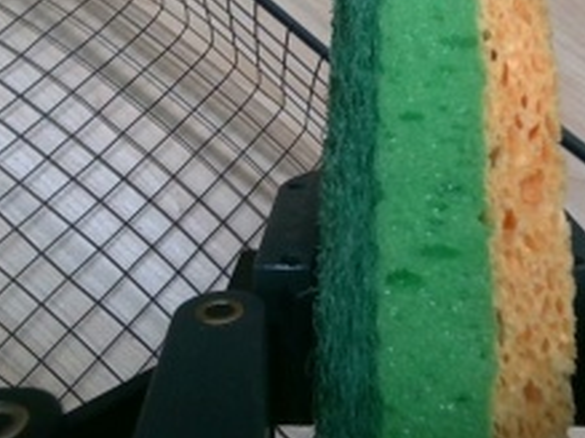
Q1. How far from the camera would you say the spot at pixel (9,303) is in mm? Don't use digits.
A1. two hundred eleven millimetres

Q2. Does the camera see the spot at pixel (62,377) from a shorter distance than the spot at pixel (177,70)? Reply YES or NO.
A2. YES

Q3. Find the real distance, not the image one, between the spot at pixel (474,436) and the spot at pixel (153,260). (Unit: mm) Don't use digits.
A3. one hundred seventy-eight millimetres

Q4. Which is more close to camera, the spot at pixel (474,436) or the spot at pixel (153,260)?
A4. the spot at pixel (474,436)

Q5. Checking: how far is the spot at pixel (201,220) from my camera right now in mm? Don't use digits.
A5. two hundred twenty-eight millimetres

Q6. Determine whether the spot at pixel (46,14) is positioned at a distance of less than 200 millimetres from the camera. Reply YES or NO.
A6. NO

